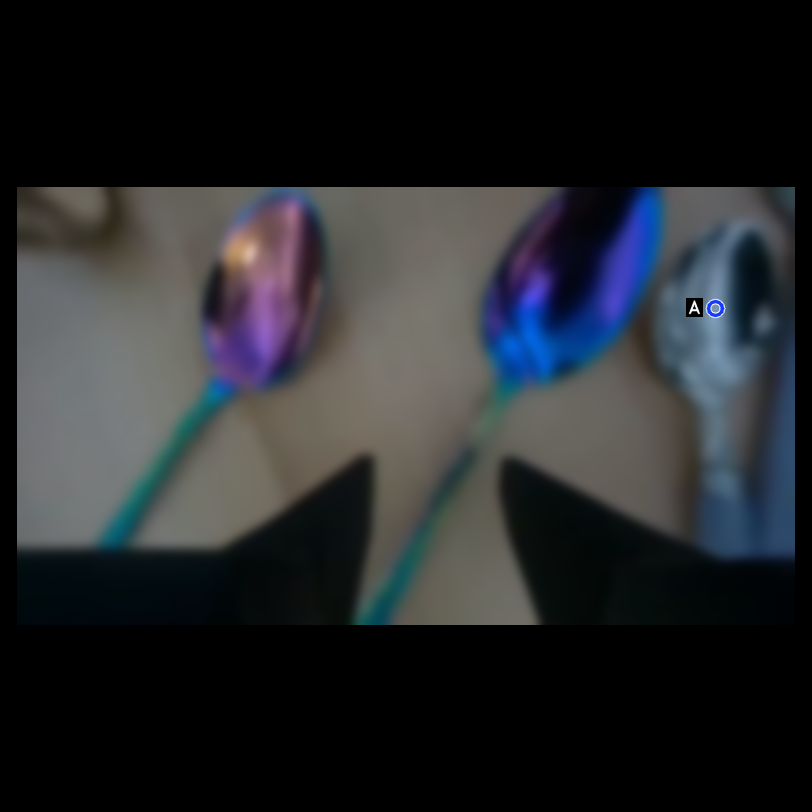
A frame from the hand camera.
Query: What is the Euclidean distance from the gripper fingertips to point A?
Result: My estimate: 9.3 cm.
